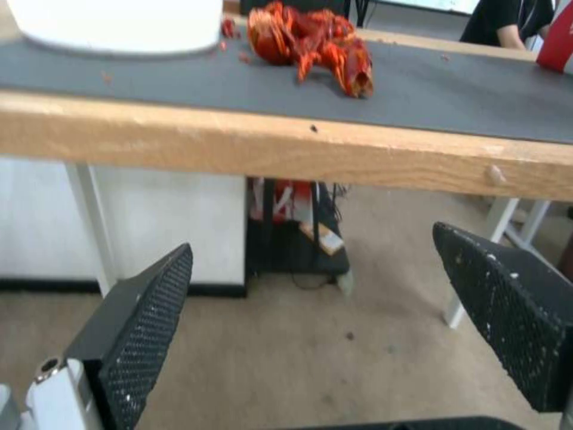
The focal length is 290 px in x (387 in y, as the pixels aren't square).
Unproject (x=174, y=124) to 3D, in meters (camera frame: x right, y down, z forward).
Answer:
(-0.062, -0.041, 0.162)

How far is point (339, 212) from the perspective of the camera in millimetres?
1576

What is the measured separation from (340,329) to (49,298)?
1.091 meters

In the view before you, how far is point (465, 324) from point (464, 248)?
127.1 centimetres

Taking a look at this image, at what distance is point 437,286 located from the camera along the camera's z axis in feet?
4.170

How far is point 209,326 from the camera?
102.9cm

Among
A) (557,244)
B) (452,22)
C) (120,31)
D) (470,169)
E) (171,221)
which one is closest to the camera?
(470,169)

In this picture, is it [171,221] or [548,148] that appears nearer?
[548,148]

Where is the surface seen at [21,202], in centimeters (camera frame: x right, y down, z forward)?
(-84.5, -4.7, 91.1)

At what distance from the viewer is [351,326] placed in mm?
1076

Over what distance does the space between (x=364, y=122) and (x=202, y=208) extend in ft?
2.761

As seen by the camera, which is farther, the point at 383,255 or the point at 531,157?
the point at 383,255

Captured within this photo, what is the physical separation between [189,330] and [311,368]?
17.03 inches

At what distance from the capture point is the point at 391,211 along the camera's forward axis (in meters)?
1.670

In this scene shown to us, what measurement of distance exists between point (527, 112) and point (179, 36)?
32.1 cm

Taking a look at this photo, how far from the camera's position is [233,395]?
0.873 m

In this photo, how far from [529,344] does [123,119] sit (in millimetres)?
188

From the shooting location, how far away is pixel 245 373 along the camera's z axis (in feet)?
3.024

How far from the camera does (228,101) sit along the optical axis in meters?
0.194

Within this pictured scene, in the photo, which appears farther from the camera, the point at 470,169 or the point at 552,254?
the point at 552,254

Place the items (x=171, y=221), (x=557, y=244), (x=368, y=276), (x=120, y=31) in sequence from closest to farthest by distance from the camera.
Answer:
(x=120, y=31) → (x=171, y=221) → (x=368, y=276) → (x=557, y=244)

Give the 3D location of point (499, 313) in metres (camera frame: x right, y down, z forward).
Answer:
(0.063, 0.020, 0.083)

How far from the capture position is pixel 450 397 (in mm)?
933
